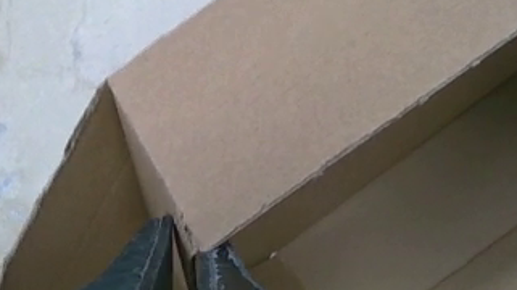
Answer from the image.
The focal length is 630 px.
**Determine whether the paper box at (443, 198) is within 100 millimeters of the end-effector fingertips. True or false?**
False

